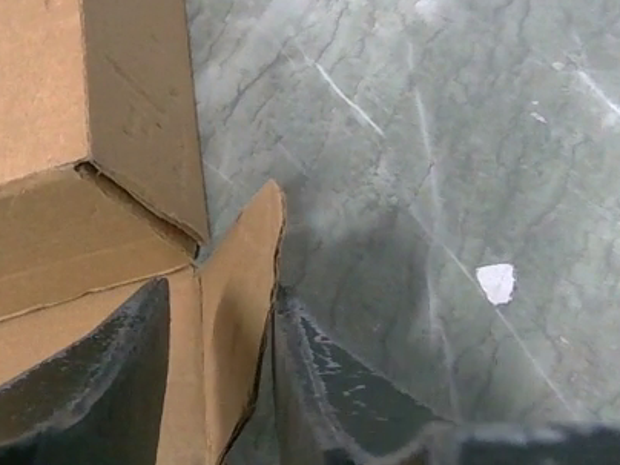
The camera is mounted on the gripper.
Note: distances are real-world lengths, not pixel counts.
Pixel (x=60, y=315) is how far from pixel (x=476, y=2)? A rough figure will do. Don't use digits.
Six inches.
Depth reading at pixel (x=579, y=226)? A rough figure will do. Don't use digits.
Six inches.
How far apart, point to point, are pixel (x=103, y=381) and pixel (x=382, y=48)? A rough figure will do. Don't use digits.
Five inches.
